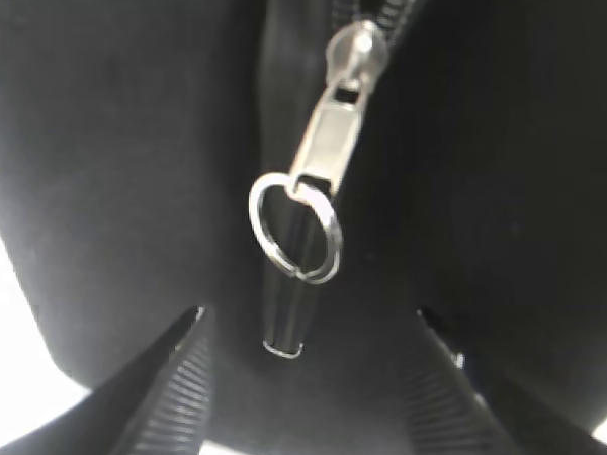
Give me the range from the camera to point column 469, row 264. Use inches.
I'd estimate 5in.

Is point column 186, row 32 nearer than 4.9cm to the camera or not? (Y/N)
N

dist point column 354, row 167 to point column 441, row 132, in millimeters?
20mm or so.

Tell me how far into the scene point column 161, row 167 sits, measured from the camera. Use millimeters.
Approximately 132mm.

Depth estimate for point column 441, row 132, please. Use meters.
About 0.10m.

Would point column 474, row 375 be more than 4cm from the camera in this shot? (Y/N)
Y

